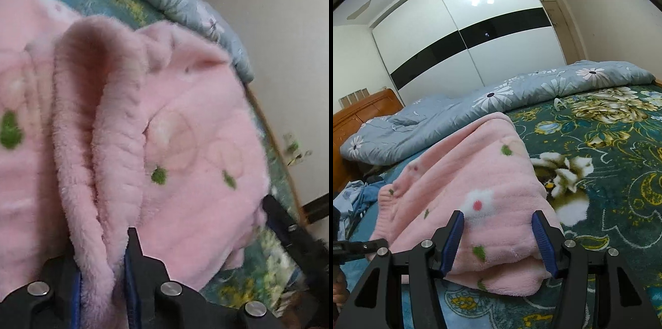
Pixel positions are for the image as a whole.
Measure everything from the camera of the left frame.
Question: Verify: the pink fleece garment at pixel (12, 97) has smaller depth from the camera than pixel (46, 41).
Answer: yes

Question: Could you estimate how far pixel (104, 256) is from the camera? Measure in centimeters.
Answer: around 9.7 centimeters

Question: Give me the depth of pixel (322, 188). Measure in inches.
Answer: around 72.1 inches

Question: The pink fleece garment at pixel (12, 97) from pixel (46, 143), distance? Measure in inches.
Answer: around 1.1 inches

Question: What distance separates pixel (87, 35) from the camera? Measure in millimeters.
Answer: around 116 millimeters

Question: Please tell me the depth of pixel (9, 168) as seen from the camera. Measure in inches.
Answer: around 3.8 inches

